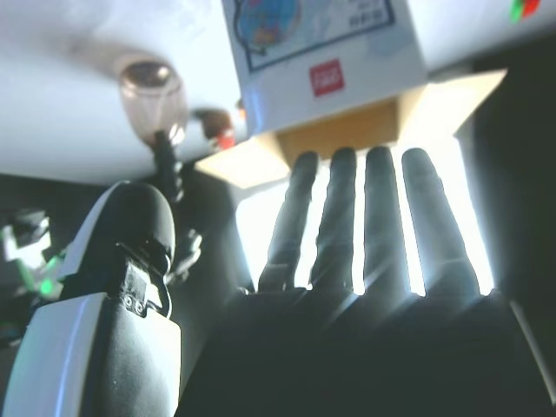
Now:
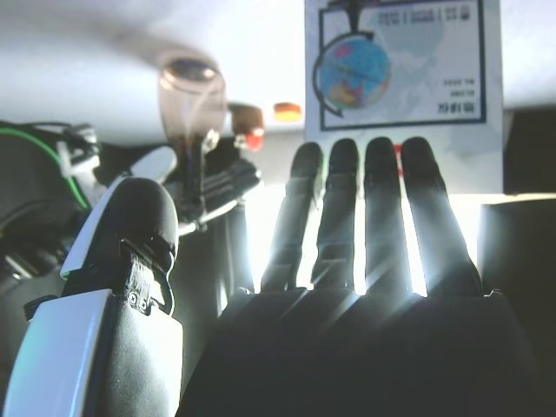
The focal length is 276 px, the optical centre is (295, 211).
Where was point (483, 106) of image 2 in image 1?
[389, 9]
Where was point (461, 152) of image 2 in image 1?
[379, 56]
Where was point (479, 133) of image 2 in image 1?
[390, 35]
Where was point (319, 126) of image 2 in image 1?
[248, 69]
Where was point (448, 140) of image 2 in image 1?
[365, 49]
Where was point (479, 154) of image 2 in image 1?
[395, 53]
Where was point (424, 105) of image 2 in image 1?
[336, 23]
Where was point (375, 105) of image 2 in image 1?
[293, 36]
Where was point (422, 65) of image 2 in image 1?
out of view
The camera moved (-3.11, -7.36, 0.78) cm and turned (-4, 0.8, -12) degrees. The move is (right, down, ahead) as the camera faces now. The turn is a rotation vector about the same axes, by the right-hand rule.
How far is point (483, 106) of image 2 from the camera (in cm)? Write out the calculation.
In image 1: (389, 9)
Lens distortion: too large to triangulate
Depth: about 18.5 cm
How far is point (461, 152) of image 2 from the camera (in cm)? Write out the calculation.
In image 1: (379, 56)
Lens distortion: small
Without the rotation = (379, 56) rotated by (4, -0.8, 12) degrees = (412, 52)
Parallax in y = 52 - 152 = -100 px
Pixels from centre = 52 - 211 = -159 px
Depth = (focal length * move down - pixels from centre * move ahead) / parallax = (276 * (-7.36) - (-159) * 0.78) / (-100) = (-2031.36 - (-124.02)) / (-100) = -1907.34 / (-100) = 19.1 cm
